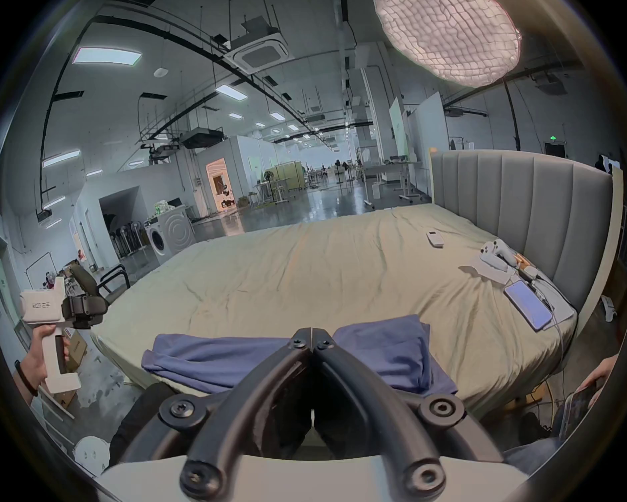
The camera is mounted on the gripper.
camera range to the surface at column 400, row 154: 3.65 m
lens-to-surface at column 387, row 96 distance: 4.33 m
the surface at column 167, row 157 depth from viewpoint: 5.60 m
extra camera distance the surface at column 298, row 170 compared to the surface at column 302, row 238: 5.65 m
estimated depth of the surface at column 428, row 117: 2.21 m
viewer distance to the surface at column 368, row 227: 0.93 m
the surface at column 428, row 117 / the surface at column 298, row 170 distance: 5.12 m
